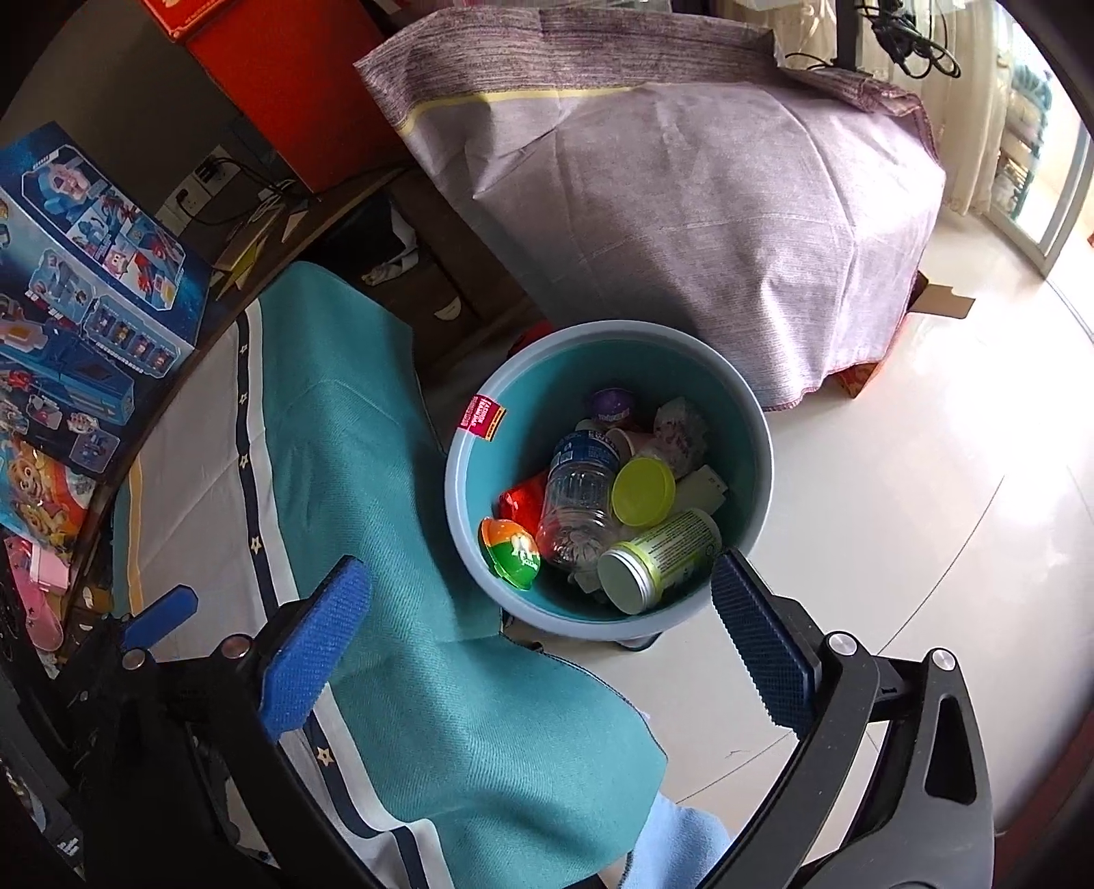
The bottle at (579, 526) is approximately 5.4 cm in width.
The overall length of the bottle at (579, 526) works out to 12.3 cm.
